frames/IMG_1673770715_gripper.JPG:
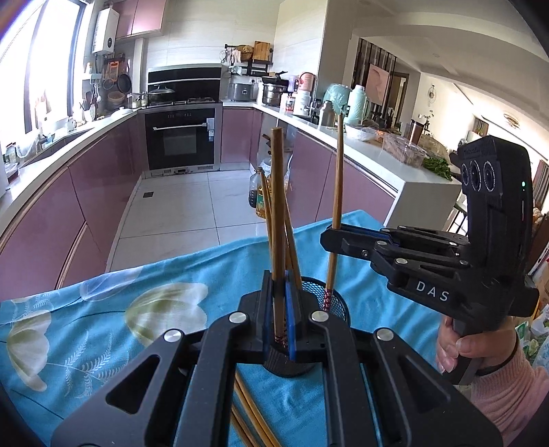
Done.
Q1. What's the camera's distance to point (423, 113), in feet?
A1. 10.9 ft.

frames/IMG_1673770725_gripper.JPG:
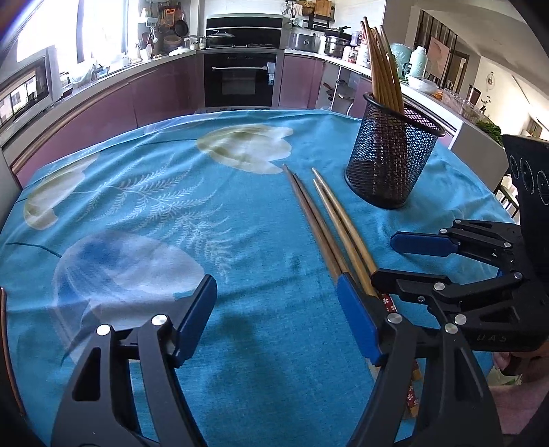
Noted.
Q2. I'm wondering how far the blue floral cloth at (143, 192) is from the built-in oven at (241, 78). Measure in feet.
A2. 7.4 ft.

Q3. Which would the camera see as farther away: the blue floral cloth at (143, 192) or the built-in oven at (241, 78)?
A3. The built-in oven.

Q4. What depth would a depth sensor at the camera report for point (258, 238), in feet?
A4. 0.5 ft.

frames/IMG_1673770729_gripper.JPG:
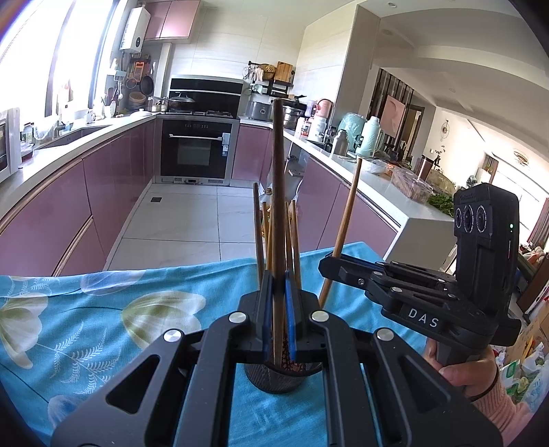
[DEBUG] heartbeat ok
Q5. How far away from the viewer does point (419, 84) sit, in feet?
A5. 8.4 ft.

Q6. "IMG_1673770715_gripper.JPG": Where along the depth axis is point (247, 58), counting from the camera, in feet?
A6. 6.6 ft.

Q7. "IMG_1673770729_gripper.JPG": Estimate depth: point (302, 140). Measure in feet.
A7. 4.8 ft.

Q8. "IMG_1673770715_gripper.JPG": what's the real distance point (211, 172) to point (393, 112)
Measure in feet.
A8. 8.0 ft.

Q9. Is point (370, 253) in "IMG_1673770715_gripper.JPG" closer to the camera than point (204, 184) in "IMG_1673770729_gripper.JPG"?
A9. Yes.

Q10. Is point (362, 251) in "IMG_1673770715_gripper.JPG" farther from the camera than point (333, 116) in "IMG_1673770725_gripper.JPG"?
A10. No.

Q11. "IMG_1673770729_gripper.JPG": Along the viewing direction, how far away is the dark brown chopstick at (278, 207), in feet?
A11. 0.4 ft.

